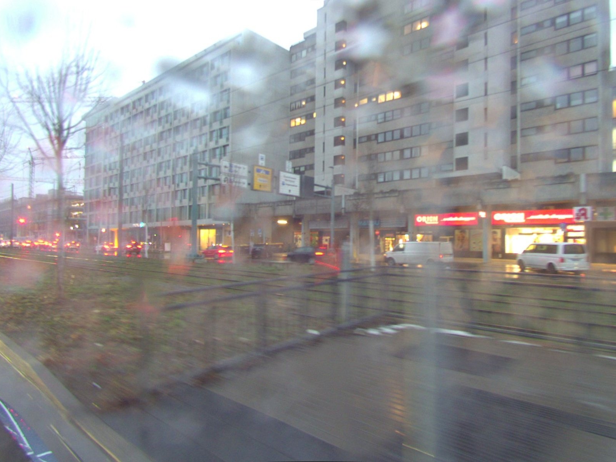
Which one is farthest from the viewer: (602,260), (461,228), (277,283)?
(461,228)

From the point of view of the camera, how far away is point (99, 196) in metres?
37.2

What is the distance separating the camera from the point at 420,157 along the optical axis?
162ft

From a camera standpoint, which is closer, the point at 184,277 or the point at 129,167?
the point at 184,277

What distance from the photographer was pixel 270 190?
99.8ft

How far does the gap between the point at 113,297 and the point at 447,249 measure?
23.3m

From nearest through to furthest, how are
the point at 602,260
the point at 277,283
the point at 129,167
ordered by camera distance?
the point at 277,283, the point at 602,260, the point at 129,167

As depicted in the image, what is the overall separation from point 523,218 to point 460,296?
80.3 feet

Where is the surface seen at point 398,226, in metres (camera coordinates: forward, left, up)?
(38.81, -9.25, 0.42)

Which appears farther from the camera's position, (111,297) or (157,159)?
(157,159)

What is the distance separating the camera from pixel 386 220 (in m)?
39.8

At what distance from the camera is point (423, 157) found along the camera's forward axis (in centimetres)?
4917

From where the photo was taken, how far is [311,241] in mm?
53865

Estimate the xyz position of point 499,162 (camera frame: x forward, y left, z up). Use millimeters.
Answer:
(40633, -20594, 7111)

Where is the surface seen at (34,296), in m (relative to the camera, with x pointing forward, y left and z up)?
(9.50, 6.62, -1.54)

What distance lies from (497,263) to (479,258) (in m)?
5.34

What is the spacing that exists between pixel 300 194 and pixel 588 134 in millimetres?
29594

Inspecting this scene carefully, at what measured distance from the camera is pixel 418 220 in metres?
37.2

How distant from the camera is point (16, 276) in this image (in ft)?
50.6

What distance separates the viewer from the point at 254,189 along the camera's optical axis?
29357 mm

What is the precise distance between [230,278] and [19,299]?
730 cm

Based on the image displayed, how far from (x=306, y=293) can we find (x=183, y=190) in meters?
59.8

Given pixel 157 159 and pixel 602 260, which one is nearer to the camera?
pixel 602 260
